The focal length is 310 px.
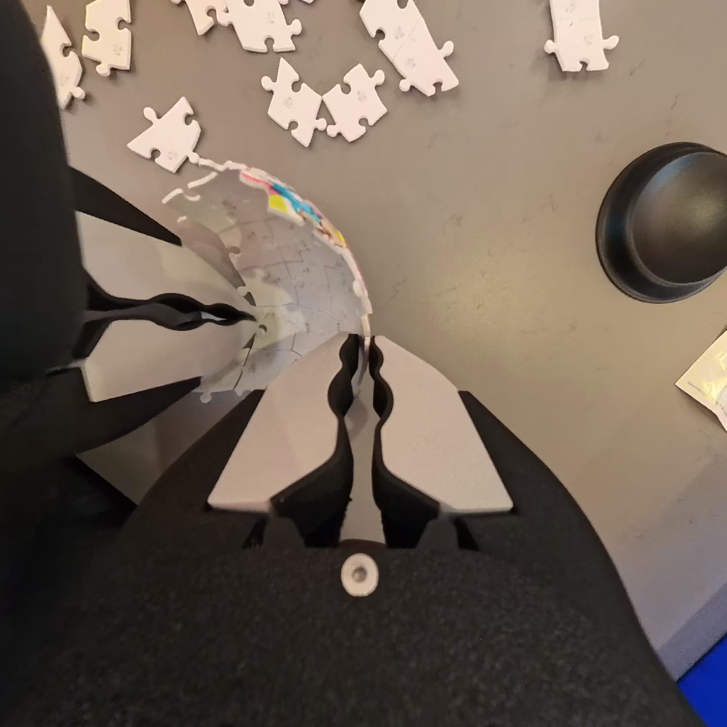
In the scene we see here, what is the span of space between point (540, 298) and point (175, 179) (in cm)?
22.8

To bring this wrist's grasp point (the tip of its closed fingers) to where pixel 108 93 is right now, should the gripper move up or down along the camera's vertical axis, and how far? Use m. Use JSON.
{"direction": "up", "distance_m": 0.136}

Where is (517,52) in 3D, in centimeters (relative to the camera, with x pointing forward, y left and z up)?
(16.9, -8.5, 17.2)

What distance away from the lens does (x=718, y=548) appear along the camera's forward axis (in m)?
0.226

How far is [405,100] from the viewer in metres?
0.171

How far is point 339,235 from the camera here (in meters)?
0.114

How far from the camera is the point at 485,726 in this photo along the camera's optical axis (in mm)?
36

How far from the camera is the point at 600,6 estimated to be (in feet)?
0.546

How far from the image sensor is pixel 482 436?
79 mm

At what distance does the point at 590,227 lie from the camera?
18.6cm

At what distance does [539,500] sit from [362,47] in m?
0.228

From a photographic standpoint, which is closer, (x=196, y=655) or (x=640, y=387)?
(x=196, y=655)

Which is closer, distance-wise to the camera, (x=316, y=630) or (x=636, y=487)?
(x=316, y=630)

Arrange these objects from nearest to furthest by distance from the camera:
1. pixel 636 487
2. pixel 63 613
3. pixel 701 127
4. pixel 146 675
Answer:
1. pixel 146 675
2. pixel 63 613
3. pixel 701 127
4. pixel 636 487

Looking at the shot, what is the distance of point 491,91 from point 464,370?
0.525ft

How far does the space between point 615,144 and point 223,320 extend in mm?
243

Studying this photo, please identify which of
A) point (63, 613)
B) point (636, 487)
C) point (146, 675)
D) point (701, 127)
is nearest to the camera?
point (146, 675)

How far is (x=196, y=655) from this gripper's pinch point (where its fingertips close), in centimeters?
11.6

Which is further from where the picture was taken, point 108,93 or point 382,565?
point 108,93

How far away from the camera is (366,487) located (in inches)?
8.23

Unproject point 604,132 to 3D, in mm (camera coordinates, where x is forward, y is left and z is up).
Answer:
(177, -140, 134)

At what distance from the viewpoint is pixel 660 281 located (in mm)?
180

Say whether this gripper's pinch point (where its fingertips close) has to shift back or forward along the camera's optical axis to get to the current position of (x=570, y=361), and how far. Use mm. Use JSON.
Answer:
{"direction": "forward", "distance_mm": 57}

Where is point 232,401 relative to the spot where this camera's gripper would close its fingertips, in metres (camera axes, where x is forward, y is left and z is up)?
(0.053, 0.083, -0.035)

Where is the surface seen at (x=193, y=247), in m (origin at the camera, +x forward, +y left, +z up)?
(0.182, 0.101, 0.069)

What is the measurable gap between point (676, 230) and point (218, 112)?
26.7cm

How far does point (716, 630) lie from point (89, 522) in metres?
0.458
